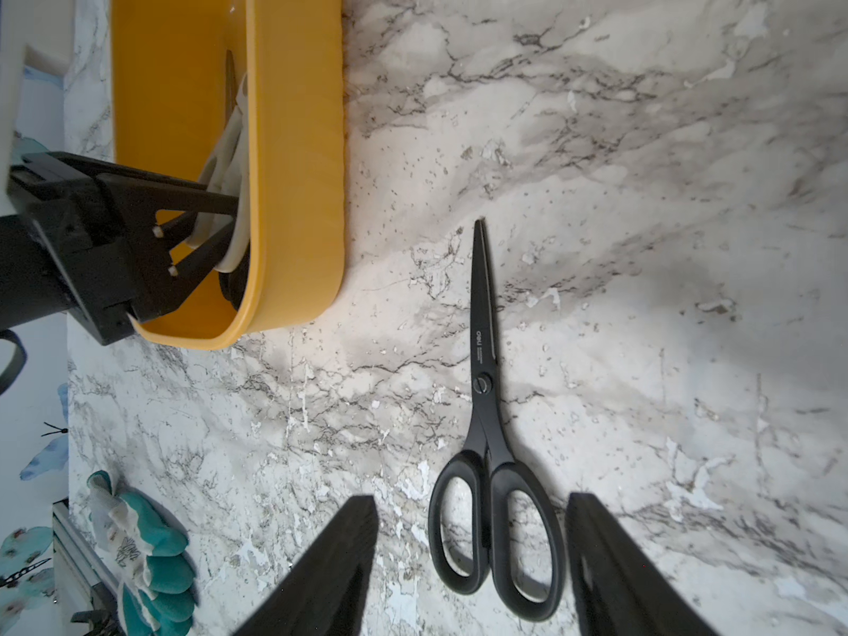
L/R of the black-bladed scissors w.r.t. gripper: right
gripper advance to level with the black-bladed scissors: 5.6 cm
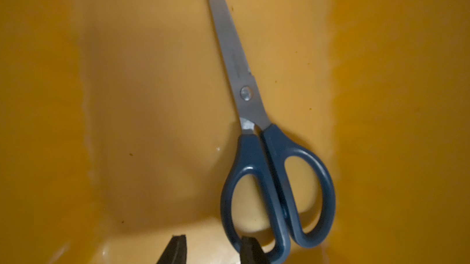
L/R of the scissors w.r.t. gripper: right
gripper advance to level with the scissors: 3.7 cm
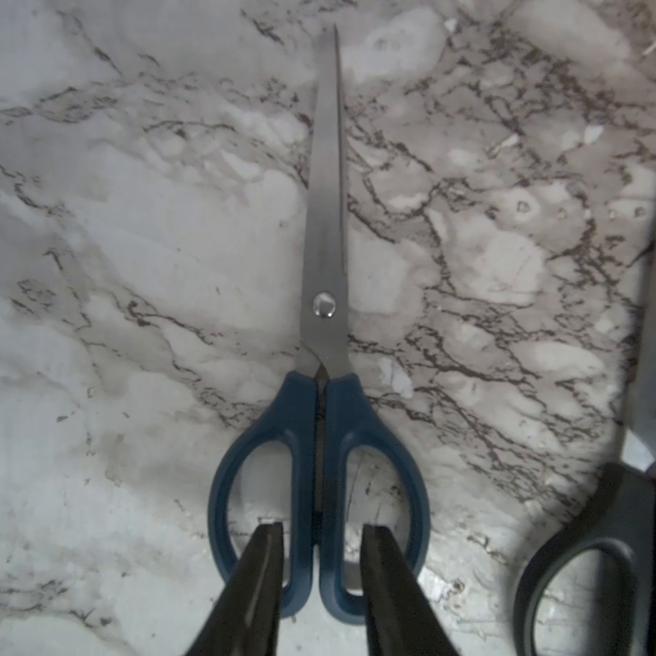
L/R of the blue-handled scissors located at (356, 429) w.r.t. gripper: right
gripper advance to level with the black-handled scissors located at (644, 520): 0.8 cm
